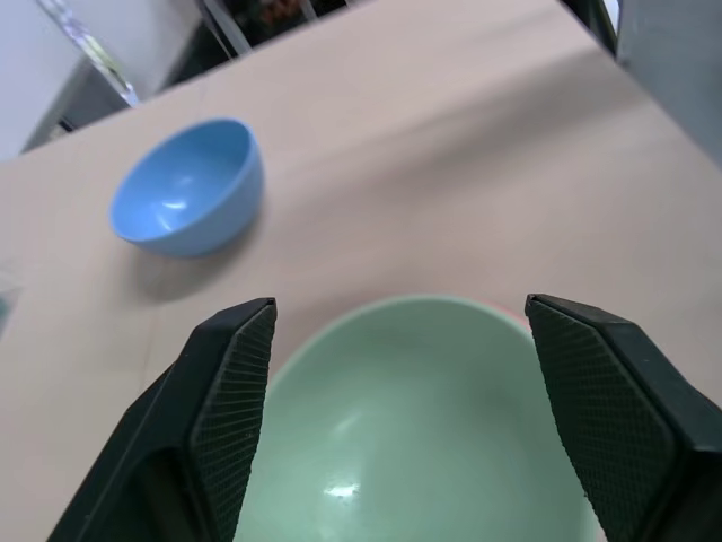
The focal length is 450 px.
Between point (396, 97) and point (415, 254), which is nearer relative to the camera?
point (415, 254)

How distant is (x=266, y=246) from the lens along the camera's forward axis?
0.347m

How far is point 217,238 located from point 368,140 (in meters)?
0.146

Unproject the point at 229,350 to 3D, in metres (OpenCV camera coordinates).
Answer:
(-0.021, 0.013, 0.072)

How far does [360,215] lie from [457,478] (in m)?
0.190

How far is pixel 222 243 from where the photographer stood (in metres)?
0.352

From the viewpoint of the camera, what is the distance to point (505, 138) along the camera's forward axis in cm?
31.9

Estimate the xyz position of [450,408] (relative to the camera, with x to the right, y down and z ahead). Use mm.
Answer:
(43, 66, 215)

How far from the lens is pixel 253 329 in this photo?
8.4 cm

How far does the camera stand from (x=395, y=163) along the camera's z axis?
346 mm

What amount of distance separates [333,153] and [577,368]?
33.0 cm

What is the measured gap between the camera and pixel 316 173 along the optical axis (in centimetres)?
37.3

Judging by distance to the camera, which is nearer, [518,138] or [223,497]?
[223,497]

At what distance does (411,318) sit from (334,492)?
9.4 cm

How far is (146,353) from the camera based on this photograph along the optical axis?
33.3cm

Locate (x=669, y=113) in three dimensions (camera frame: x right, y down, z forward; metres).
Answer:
(0.195, -0.100, 0.281)

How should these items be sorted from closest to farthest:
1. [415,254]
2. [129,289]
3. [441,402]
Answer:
[441,402] < [415,254] < [129,289]

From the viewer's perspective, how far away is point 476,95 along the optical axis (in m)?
0.357

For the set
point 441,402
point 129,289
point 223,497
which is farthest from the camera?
point 129,289

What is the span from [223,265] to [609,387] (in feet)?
1.053

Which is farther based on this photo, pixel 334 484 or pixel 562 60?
pixel 562 60

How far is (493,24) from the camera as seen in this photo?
0.405m

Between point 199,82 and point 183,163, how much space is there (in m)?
0.237
